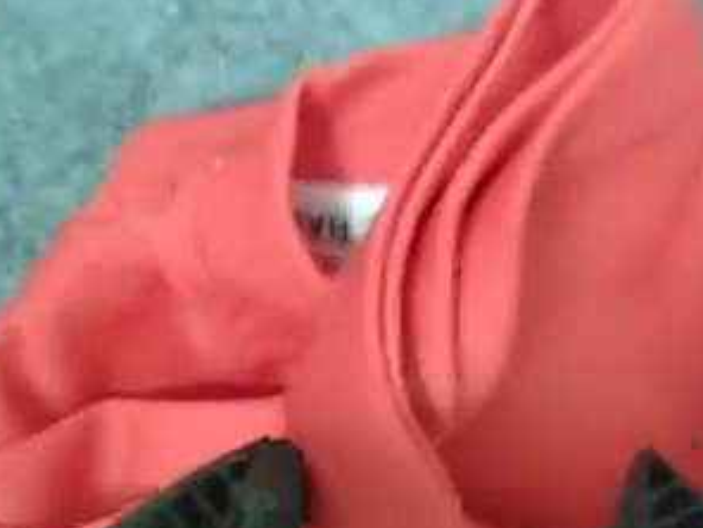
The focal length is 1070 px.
distance from camera to point column 148, row 208 in cm?
=> about 13.7 cm
Looking at this photo, is point column 378, row 300 farther from the camera than point column 165, row 129?
=> no
Roughly how far is point column 5, row 98 from point column 176, row 241 in the actual scene in cm?
=> about 3.7 cm
What depth would a depth sensor at the camera report for point column 34, row 498 in cm?
=> about 14.1 cm
What's the distance to point column 176, row 241 from the camera position in cm?
=> about 13.5 cm
How far away from the viewer does point column 5, row 98 sit in cm?
=> about 15.1 cm
